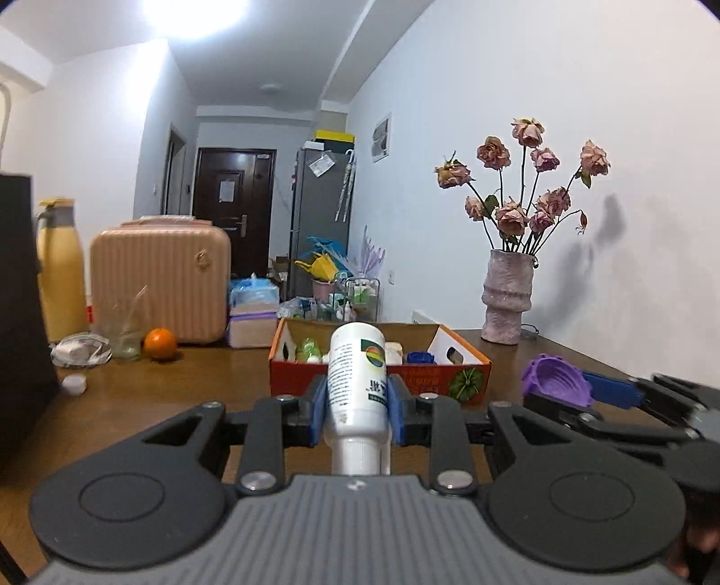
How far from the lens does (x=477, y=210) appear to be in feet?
2.682

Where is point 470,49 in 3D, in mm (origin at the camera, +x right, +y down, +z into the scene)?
(526, -1184, 1194)

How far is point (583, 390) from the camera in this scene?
18.8cm

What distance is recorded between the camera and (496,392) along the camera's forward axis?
536 mm

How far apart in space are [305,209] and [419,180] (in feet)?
5.256

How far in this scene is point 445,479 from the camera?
60mm

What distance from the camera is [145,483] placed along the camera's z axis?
0.049 metres

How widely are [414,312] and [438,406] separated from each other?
178.8cm

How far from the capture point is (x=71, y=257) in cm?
52.2

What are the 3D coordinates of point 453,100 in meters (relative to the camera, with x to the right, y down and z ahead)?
(0.466, -0.987, 1.404)

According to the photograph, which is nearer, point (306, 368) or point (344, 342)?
point (344, 342)

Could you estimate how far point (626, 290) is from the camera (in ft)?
2.083

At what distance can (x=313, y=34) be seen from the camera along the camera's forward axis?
2.197m

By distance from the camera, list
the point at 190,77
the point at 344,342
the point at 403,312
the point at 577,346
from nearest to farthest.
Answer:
the point at 344,342, the point at 577,346, the point at 403,312, the point at 190,77

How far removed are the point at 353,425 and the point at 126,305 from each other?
1.982ft

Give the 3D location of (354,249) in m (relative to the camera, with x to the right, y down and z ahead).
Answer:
(-0.039, -0.463, 3.048)

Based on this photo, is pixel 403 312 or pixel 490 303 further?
pixel 403 312

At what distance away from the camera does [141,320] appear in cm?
55.2

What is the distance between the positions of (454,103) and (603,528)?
1.738 meters

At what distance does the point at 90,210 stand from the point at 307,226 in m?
2.090

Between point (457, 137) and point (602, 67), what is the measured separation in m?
0.850

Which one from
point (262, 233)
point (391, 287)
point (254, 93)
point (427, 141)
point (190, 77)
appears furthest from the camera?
point (262, 233)

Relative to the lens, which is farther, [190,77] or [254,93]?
[254,93]
